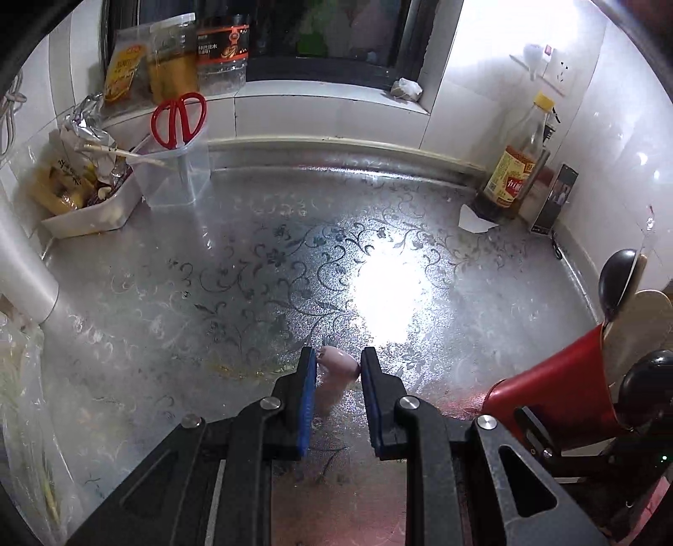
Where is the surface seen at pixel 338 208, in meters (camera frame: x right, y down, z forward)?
(0.004, -0.102, 0.322)

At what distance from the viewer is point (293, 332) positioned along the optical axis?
22.0 cm

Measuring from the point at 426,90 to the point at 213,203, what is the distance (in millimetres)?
375

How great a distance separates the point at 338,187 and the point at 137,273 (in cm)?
28.4

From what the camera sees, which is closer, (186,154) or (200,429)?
(200,429)

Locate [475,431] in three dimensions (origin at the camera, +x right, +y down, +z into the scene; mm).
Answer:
(43, 44, 62)

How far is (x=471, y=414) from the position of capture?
7.61 inches

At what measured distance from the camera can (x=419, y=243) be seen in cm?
30.8

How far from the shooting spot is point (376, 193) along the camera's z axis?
35.5 centimetres

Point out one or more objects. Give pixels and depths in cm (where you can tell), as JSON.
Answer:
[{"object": "clear container", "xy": [177, 176]}, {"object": "silver flower-patterned counter", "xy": [252, 273], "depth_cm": 24.7}, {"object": "beige spoon", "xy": [638, 324]}, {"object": "white tube", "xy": [24, 273]}, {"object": "sauce bottle", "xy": [512, 176], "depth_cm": 30.0}, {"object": "black ladle", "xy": [616, 276]}]

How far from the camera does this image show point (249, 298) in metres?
0.230

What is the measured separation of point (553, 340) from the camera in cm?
25.7

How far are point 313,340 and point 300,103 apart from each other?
315mm

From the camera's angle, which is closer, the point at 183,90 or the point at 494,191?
the point at 183,90

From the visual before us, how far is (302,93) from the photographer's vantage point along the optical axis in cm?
28.5

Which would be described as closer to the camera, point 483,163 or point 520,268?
point 520,268

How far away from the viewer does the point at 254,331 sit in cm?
21.4

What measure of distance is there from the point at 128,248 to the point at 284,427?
308 mm
